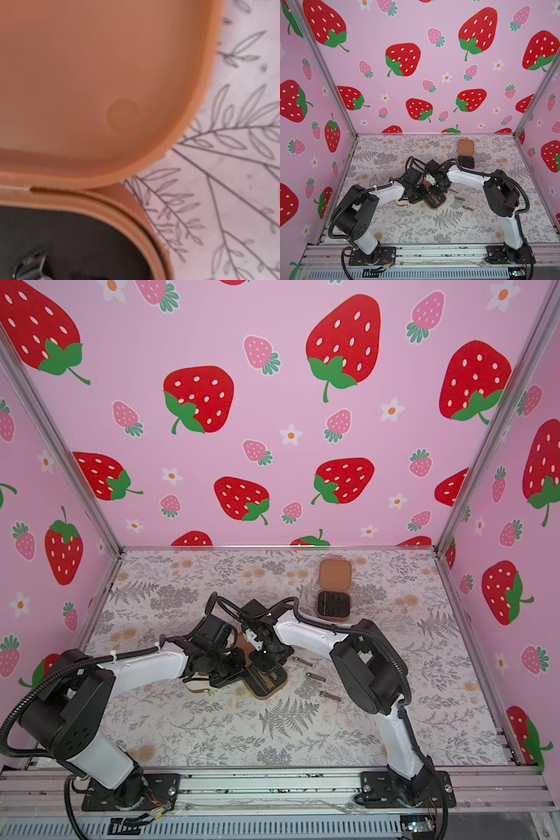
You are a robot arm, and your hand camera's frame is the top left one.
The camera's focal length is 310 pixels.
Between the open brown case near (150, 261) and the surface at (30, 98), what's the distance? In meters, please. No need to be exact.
0.05 m.
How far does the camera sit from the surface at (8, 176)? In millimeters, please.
70 mm.
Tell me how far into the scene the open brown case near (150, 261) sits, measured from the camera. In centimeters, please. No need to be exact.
8 cm.
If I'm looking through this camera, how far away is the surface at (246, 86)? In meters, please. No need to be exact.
0.09 m.
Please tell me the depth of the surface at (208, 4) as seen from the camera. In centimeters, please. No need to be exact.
8 cm.
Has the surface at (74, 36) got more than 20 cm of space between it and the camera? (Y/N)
N.
